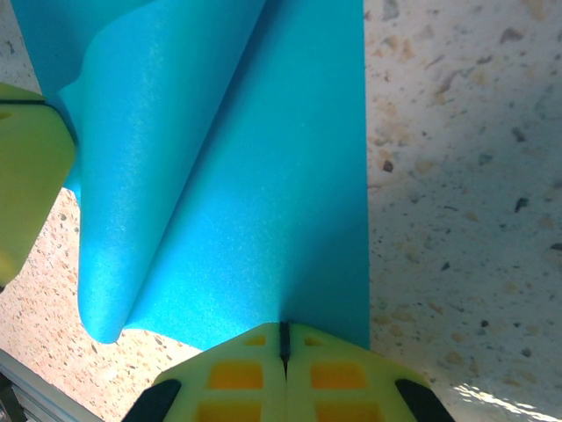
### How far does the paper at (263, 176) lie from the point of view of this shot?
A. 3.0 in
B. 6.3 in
A

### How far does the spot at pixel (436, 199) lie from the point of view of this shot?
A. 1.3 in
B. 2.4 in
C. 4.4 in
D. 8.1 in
B

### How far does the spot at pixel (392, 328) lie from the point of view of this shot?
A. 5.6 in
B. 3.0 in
B

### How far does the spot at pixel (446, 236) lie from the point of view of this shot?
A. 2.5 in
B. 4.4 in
A

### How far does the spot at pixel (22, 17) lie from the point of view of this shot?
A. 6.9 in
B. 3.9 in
B

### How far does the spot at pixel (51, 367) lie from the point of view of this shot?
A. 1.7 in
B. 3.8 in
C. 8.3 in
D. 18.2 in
C

